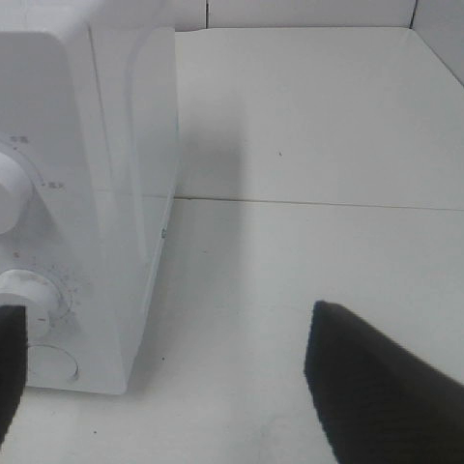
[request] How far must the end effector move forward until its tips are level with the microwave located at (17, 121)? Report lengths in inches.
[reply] 4.0 in
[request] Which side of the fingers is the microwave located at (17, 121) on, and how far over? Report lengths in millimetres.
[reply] 60 mm left
